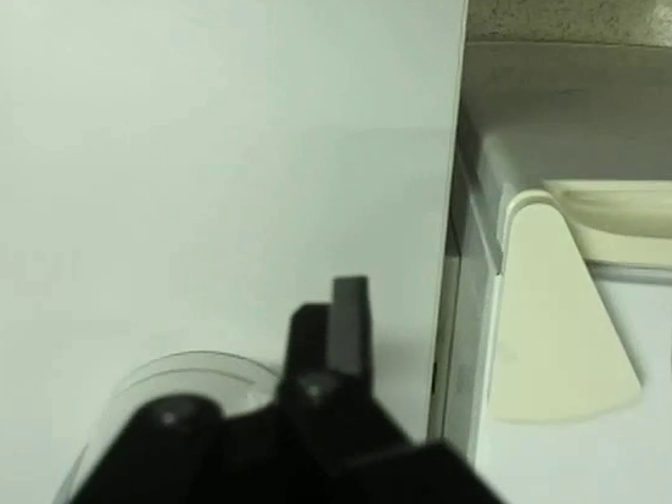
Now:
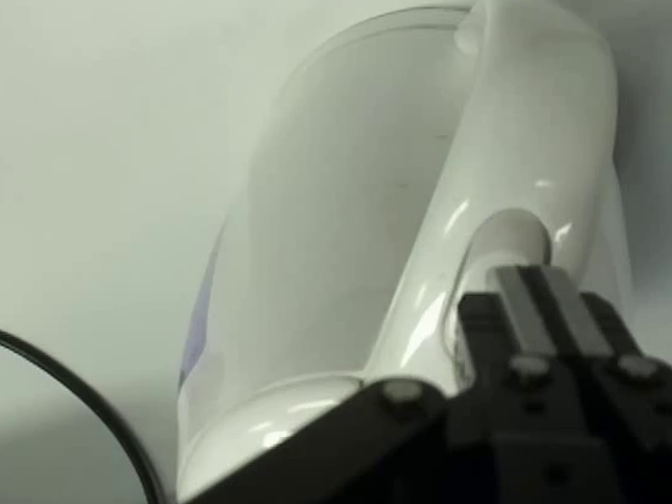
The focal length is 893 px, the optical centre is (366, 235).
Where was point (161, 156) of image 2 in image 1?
[36, 386]
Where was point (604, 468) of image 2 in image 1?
on the gripper
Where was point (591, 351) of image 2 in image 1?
on the gripper
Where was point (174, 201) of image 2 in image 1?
[33, 418]
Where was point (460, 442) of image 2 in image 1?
on the gripper
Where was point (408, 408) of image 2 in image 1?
on the gripper
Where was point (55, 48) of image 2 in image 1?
out of view
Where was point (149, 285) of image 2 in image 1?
out of view
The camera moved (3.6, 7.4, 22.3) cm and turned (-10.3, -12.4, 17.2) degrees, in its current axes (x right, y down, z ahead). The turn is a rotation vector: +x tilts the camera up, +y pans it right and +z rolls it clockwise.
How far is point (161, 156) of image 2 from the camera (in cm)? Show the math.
Match in image 1: (36, 386)
Lens distortion: small
Corrected for the turn = (36, 386) rotated by (10.3, 12.4, -17.2) degrees = (276, 279)
Disparity in y = 279 - 156 = 123 px
Pixels from centre = 279 - 235 = 44 px
Depth = (focal length × move down - pixels from centre × move ahead) / disparity = (893 × 7.4 - 44 × 22.3) / 123 = (6608.2 - 981.2) / 123 = 5627 / 123 = 45.7 cm
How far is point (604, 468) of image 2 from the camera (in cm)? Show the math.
Match in image 1: it moves with the camera, so can't triangulate
Depth by eye ≈ 10.0 cm
